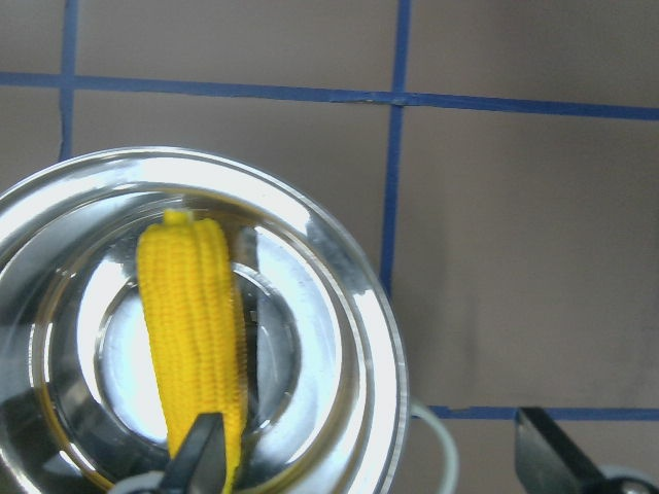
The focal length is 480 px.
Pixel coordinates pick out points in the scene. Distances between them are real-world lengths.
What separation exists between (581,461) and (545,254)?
277mm

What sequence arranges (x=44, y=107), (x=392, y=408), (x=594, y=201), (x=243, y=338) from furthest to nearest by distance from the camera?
1. (x=594, y=201)
2. (x=44, y=107)
3. (x=243, y=338)
4. (x=392, y=408)

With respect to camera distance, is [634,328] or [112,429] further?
[634,328]

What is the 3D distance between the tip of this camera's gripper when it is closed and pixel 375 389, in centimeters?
8.8

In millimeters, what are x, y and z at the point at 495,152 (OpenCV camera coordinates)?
(125, -73, 361)

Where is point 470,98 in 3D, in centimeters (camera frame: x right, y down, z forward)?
(10.4, -11.3, 35.8)

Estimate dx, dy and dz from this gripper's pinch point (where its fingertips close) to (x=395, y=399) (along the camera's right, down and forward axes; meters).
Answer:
(0.021, 0.020, 0.084)

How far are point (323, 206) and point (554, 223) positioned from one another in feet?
0.580

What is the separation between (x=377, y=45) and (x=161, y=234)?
0.208 metres

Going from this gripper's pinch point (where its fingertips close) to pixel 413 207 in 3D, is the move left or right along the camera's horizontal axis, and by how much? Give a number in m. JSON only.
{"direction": "right", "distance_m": 0.050}

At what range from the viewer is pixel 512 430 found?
1.211 ft

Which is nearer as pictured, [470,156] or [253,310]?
[253,310]

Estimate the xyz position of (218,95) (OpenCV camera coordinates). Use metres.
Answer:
(-0.082, -0.112, 0.348)

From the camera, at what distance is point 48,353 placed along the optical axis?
12.17 inches

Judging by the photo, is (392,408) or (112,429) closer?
(392,408)

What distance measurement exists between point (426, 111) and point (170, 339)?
9.45 inches

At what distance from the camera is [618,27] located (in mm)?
363

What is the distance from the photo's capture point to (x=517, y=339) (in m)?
0.367

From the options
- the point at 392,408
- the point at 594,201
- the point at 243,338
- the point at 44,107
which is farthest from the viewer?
the point at 594,201

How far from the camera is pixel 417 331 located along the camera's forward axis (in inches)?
14.26

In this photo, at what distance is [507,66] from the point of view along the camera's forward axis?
0.359 m

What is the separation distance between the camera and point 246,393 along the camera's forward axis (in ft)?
1.013

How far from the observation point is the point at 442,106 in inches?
14.08

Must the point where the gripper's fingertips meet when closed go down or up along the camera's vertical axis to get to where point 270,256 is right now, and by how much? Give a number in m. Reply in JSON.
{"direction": "up", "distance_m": 0.052}

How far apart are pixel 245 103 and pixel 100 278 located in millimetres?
159

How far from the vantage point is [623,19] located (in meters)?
0.363

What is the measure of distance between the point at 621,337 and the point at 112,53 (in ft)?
1.437
